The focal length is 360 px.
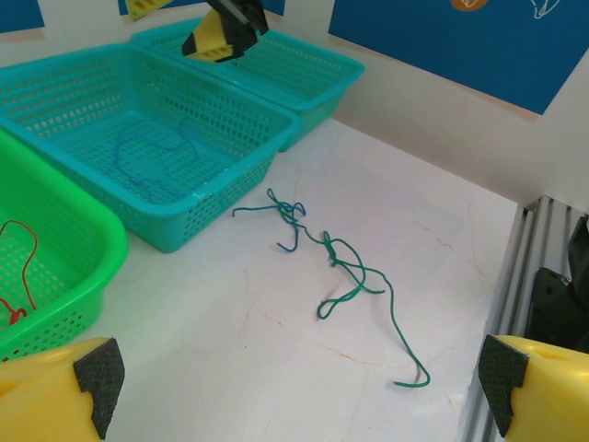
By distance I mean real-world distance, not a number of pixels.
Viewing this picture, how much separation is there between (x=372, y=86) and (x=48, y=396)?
2.451 ft

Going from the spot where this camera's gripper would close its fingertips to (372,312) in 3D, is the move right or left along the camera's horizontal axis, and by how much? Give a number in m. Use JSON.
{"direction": "right", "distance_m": 0.086}

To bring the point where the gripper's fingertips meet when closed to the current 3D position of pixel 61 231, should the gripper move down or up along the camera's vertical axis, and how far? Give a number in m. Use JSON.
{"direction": "up", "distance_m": 0.024}

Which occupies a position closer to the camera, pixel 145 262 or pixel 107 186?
pixel 107 186

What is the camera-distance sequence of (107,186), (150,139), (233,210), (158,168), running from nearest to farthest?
(107,186), (233,210), (158,168), (150,139)

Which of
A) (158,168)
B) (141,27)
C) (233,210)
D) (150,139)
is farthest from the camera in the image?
(141,27)

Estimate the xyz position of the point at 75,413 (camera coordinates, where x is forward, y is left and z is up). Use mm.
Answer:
(77, 47, -41)

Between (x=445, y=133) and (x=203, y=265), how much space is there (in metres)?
0.525

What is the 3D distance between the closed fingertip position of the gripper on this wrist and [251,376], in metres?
0.270

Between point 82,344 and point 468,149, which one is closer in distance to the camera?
point 82,344

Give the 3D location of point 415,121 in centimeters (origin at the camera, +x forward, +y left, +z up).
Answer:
(70.9, -23.7, 19.5)

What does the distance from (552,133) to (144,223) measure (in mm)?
640

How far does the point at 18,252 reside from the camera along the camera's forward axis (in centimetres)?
38.3

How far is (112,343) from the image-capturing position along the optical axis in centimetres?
9.2

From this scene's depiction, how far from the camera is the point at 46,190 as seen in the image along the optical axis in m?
0.347

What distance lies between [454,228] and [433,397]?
10.55 inches

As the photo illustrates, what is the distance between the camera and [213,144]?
0.570m

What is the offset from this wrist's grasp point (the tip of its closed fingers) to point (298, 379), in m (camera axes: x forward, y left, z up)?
(0.247, -0.002, -0.116)

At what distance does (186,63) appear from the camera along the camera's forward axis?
1.800 feet

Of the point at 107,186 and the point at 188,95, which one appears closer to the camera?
the point at 107,186

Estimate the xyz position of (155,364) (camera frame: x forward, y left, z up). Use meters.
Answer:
(0.330, 0.128, -0.132)

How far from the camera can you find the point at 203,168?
54.1 cm

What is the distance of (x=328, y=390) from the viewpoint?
1.109ft

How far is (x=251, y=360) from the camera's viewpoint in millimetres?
347

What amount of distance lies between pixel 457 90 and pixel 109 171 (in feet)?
1.933

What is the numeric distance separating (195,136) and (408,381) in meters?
0.458

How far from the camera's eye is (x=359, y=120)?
30.40 inches
